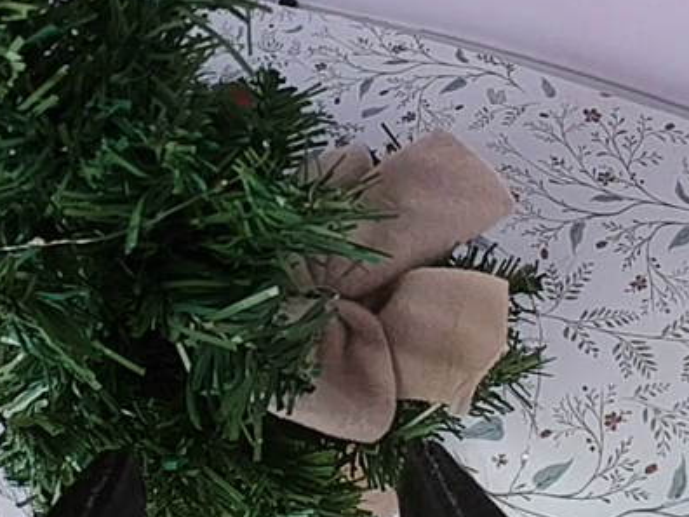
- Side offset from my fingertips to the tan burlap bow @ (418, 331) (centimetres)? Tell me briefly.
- I'd say 4.3 cm to the right.
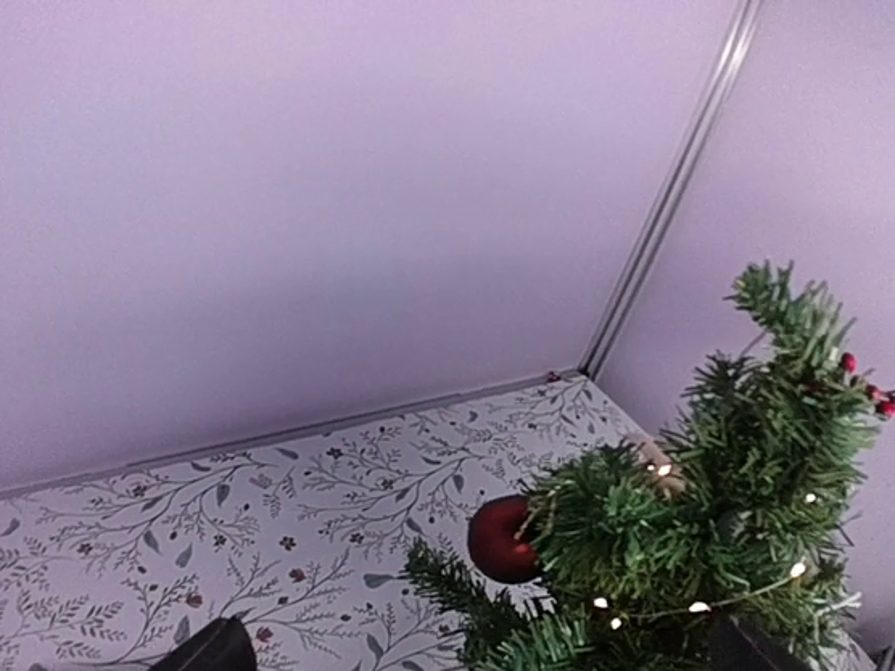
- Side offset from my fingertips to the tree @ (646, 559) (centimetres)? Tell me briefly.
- I'd say 7.0 cm to the right.
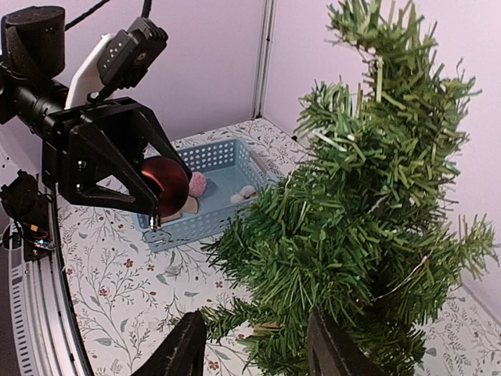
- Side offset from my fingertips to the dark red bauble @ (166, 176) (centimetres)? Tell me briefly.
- I'd say 6.2 cm to the left.
